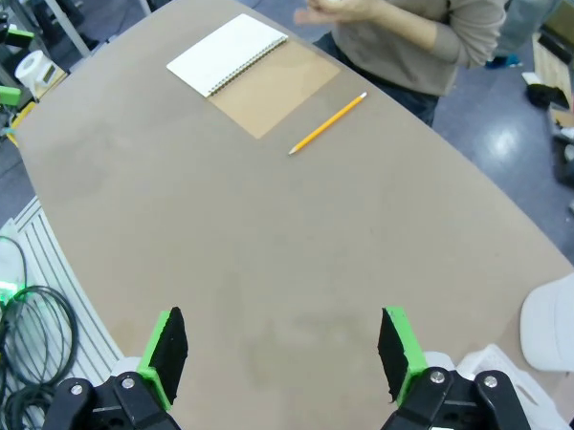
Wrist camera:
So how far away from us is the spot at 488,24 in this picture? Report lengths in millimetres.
roughly 501 millimetres
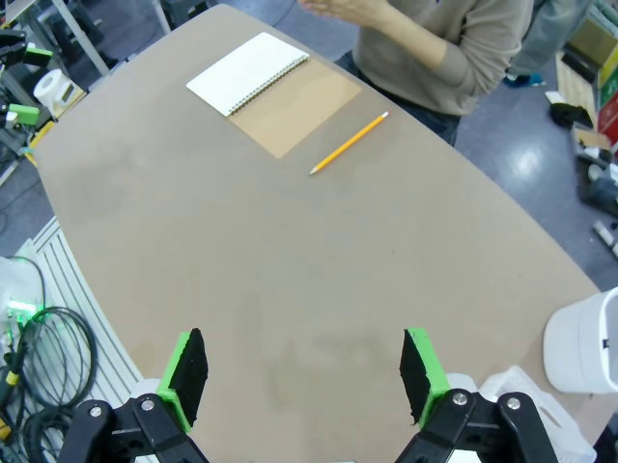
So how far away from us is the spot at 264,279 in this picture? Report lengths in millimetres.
roughly 483 millimetres
